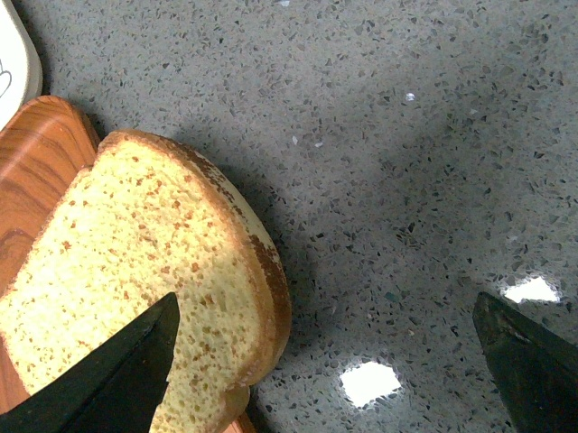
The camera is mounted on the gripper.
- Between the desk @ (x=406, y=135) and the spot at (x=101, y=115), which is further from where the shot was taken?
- the spot at (x=101, y=115)
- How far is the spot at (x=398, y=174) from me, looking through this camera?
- around 126 mm
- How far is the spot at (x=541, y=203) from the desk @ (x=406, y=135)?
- around 47 mm
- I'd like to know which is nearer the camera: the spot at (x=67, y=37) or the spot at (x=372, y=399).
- the spot at (x=372, y=399)
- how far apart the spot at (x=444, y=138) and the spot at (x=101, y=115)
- around 162 mm
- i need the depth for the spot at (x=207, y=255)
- around 109 mm
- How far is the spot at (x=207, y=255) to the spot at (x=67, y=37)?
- around 171 mm
